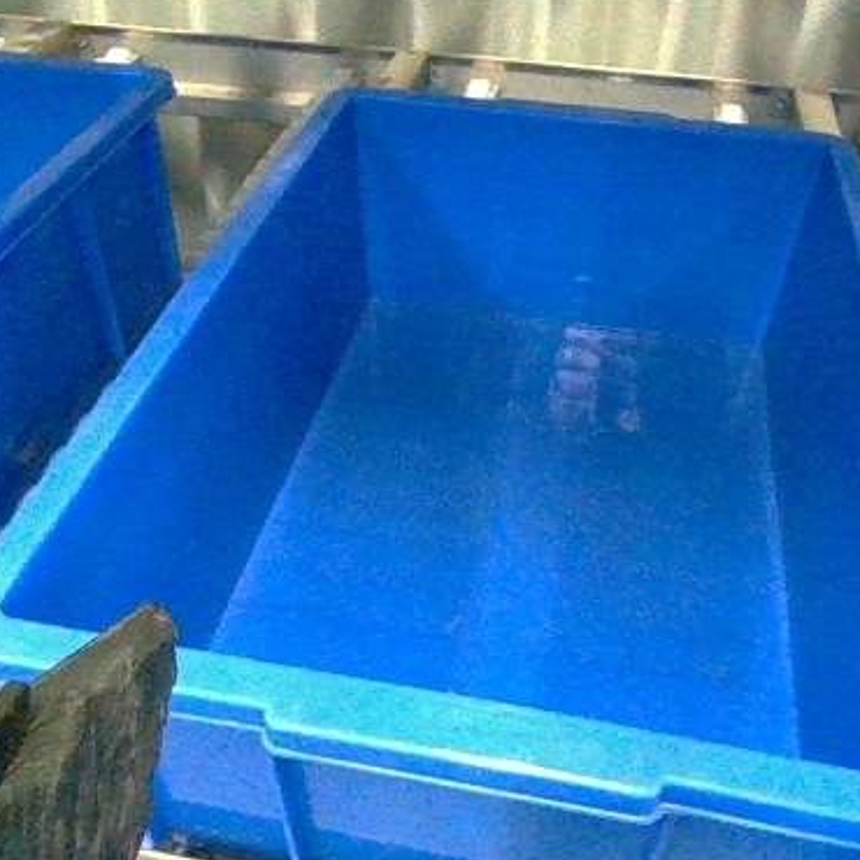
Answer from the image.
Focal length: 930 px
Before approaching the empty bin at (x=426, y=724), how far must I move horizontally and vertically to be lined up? left: 0.02 metres and down: 0.14 metres
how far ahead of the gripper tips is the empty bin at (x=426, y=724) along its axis 0.12 metres
